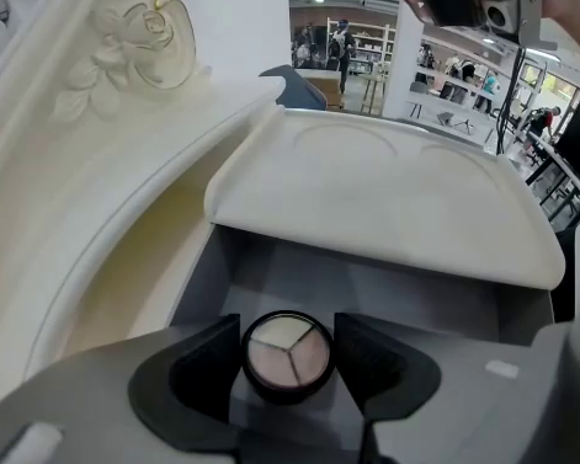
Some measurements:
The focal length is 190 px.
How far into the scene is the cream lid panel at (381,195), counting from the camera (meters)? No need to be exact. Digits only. 0.11
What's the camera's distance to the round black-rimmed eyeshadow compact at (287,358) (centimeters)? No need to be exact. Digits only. 8
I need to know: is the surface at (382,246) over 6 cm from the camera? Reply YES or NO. YES
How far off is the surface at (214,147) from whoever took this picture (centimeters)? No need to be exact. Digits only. 14
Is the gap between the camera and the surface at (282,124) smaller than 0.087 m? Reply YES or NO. NO
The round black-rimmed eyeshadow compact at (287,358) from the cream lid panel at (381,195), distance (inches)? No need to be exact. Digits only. 4
